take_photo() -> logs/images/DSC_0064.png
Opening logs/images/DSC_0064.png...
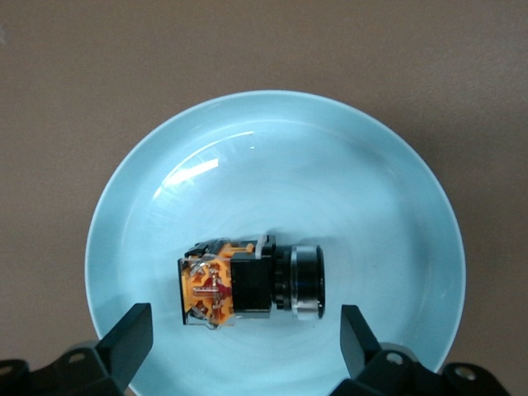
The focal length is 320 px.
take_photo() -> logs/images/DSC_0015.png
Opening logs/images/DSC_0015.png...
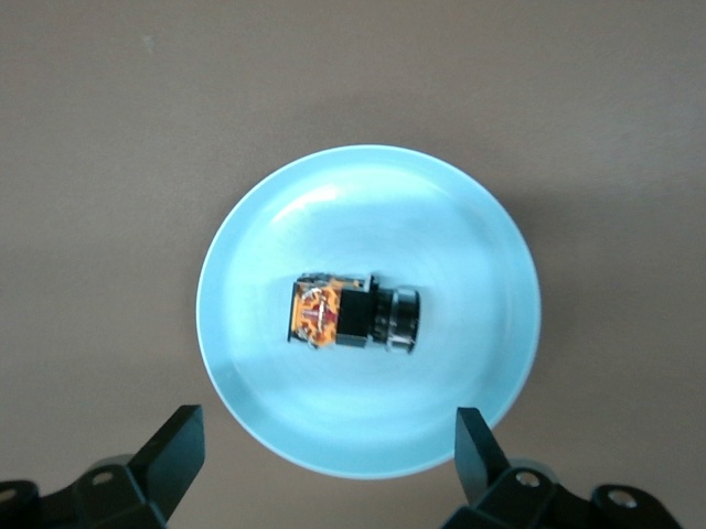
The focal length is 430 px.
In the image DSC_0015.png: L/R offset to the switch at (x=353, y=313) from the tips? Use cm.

Right by 0.9 cm

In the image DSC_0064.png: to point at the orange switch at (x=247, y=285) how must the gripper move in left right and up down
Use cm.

Right by 0.2 cm and up by 2.7 cm

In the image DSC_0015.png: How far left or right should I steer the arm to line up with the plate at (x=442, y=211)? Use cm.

Right by 5.6 cm

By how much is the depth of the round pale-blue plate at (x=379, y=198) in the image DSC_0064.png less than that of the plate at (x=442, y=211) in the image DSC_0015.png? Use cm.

7.4 cm

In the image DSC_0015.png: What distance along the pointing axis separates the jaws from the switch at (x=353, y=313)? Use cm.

5.4 cm

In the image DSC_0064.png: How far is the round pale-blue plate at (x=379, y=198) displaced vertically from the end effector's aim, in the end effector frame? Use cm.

Up by 6.4 cm

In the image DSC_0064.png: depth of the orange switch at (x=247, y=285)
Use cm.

14.3 cm

